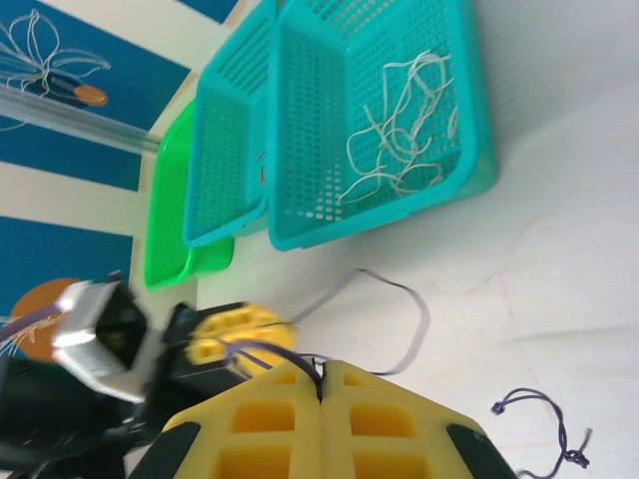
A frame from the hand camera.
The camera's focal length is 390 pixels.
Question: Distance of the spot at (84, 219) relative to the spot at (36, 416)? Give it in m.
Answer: about 0.663 meters

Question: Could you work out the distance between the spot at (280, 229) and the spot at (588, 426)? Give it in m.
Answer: about 0.328 meters

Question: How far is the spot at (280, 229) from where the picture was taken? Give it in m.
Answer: about 0.452 meters

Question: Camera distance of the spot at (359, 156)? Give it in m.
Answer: about 0.505 meters

